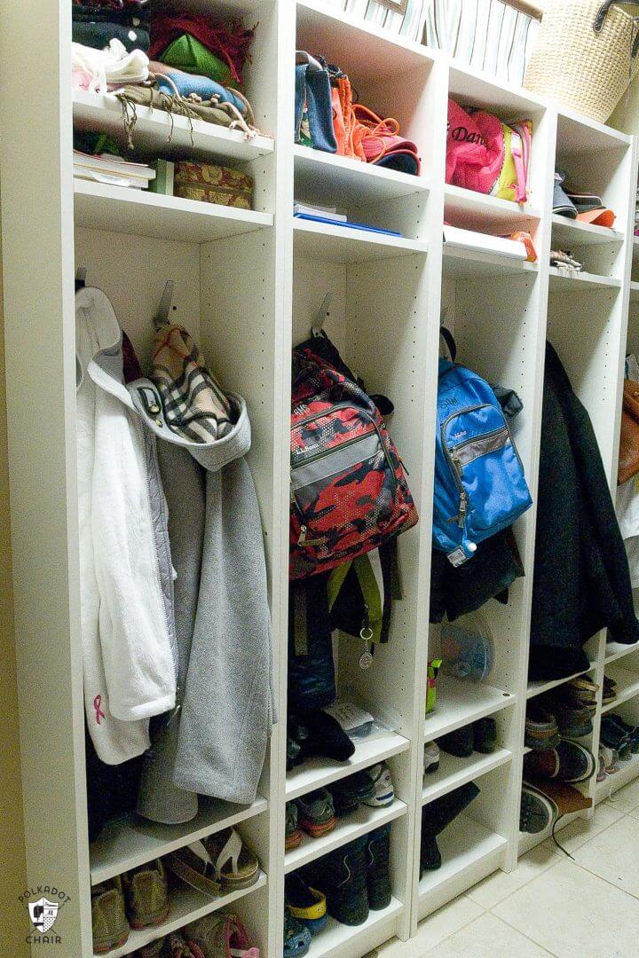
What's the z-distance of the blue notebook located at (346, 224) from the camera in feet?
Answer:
6.0
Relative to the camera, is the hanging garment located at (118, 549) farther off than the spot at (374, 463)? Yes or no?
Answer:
No.
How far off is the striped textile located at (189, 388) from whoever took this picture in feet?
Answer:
5.6
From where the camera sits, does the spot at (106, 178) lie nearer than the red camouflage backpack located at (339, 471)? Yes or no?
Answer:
Yes.
